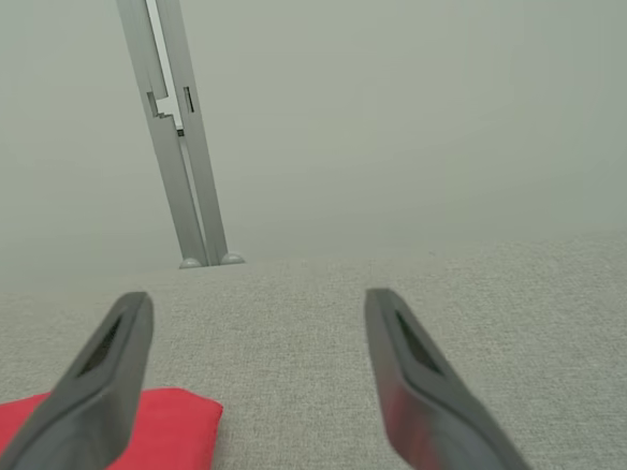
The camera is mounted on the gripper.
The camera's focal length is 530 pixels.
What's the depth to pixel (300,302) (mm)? 413 millimetres.
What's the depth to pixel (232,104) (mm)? 745 millimetres.
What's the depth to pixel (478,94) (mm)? 747 millimetres.
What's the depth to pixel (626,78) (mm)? 741 millimetres.
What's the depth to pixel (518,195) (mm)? 802 millimetres.
